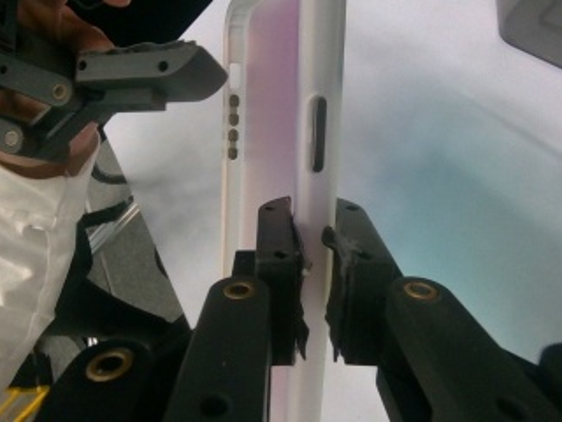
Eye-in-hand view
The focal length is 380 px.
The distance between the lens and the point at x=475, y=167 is 22.9 cm.
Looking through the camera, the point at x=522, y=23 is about 24.2 cm away.
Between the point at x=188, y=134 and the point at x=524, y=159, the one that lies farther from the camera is the point at x=188, y=134.
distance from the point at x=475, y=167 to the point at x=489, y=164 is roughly 0.8 cm
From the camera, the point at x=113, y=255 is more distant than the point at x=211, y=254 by 118.2 cm.
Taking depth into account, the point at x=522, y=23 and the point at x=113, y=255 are 152.5 cm apart.
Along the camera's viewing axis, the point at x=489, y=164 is 22.6 cm out.
